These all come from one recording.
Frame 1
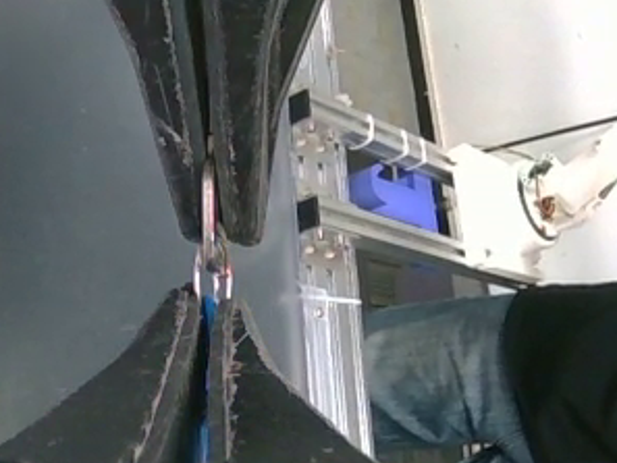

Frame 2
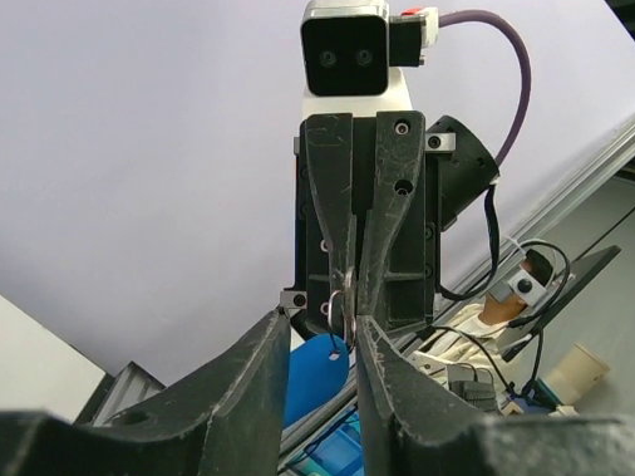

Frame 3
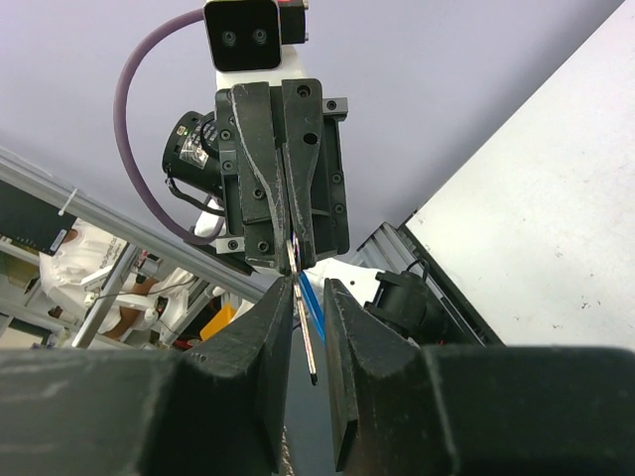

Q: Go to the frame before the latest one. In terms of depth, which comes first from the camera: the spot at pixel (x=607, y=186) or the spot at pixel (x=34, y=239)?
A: The nearer one is the spot at pixel (x=34, y=239).
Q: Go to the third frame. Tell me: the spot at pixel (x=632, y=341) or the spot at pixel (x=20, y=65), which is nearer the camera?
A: That would be the spot at pixel (x=632, y=341).
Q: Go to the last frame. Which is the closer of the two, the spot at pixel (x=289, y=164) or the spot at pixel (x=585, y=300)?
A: That would be the spot at pixel (x=289, y=164).
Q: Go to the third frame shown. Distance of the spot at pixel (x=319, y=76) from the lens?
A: I'd estimate 0.669 m.
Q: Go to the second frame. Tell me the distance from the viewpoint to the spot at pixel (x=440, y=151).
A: About 0.240 m from the camera.
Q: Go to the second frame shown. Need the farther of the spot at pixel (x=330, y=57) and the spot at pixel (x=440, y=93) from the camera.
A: I'd go with the spot at pixel (x=440, y=93).
